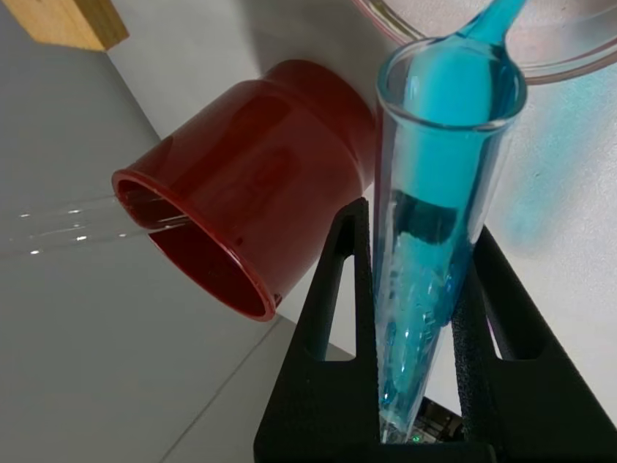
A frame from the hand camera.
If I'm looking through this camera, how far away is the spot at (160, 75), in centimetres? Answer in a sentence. The range from the camera to the spot at (160, 75) is 31.2 centimetres.
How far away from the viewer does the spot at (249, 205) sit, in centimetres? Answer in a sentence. The z-distance from the camera to the spot at (249, 205) is 16.8 centimetres.
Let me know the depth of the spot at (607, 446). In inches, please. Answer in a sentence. The range from the camera to the spot at (607, 446) is 2.4 inches.
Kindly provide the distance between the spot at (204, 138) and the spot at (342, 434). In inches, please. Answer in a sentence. Taking depth into account, the spot at (204, 138) and the spot at (342, 434) are 5.3 inches apart.
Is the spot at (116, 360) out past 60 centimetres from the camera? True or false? false
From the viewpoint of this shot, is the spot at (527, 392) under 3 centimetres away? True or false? false
